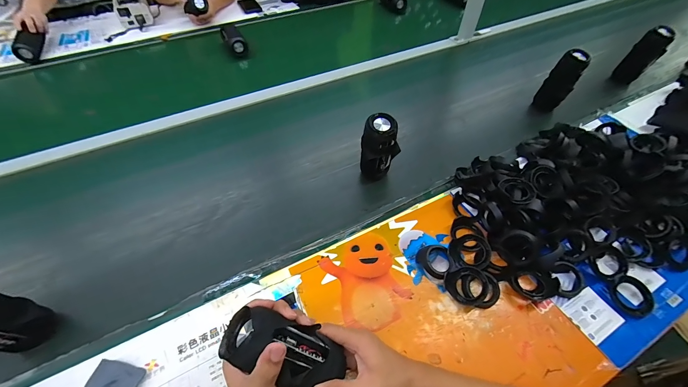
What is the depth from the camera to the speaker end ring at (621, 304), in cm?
47.0
